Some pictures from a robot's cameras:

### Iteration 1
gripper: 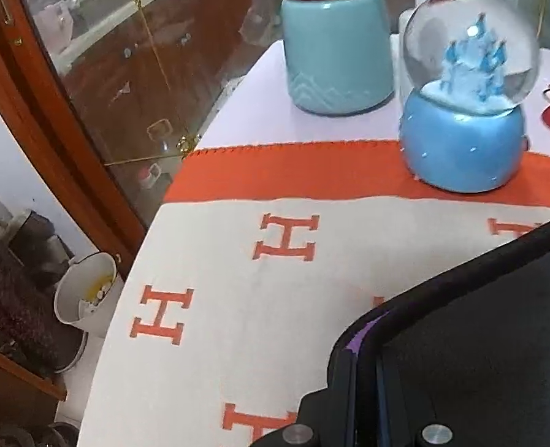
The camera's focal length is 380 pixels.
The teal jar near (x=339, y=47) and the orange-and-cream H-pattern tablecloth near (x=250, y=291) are 9.0 in apart.

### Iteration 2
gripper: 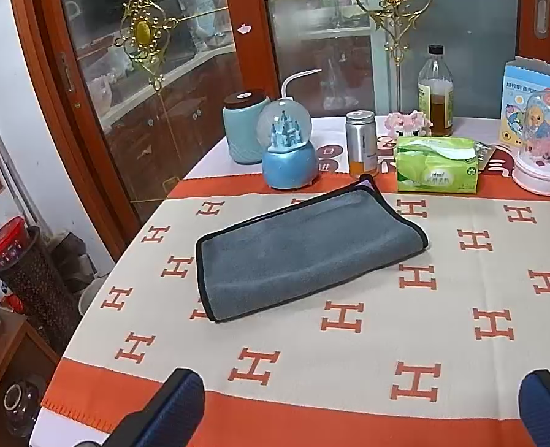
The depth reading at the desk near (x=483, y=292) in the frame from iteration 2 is 15.6 in.
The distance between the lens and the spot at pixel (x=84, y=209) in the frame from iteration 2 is 56.1 in.
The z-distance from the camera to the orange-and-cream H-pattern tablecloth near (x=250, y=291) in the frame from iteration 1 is 10.1 in.
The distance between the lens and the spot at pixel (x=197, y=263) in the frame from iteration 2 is 20.9 in.
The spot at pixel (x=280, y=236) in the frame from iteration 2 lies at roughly 21.9 in from the camera.
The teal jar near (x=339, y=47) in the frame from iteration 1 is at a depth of 12.5 in.
